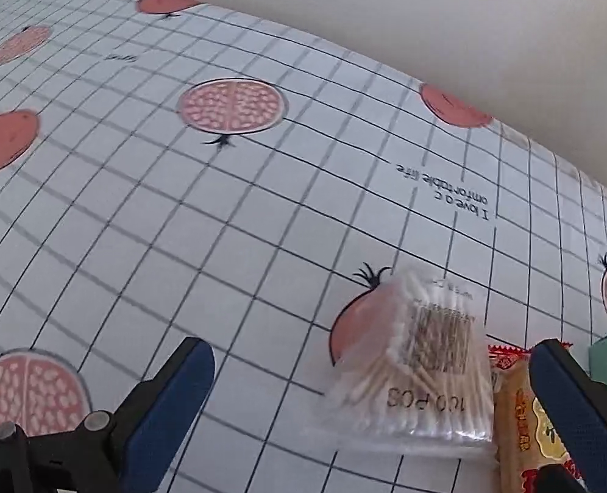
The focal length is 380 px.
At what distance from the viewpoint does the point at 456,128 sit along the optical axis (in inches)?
10.19

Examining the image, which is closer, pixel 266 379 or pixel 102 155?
pixel 266 379

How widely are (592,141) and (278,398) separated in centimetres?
37.9

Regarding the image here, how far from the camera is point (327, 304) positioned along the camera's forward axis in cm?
17.5

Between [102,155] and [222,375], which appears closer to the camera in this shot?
[222,375]

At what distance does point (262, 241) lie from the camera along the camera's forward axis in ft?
0.612

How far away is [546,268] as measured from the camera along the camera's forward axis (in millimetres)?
206

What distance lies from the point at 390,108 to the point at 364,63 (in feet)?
0.184

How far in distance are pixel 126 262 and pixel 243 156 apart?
0.090 m

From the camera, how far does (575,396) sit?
6.7cm

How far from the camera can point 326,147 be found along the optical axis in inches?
8.88

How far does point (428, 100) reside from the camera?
0.268 m

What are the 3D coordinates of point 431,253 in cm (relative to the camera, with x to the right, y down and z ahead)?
(7.0, 0.4, 19.8)

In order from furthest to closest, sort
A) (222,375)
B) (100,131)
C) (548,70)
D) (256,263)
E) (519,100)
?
(519,100) > (548,70) > (100,131) > (256,263) > (222,375)

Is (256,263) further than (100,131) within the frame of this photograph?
No

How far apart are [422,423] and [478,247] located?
0.393 feet

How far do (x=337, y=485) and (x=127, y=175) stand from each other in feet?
0.613

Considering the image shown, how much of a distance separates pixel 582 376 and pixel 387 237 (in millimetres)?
136

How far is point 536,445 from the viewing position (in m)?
0.124

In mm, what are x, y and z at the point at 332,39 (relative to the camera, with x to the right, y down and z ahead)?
(22, -210, 339)

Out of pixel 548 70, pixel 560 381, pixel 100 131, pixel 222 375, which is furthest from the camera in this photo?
pixel 548 70

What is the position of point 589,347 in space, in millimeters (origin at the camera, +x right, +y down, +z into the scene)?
(178, 67, 180)

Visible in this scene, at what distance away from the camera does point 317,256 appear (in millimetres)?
187
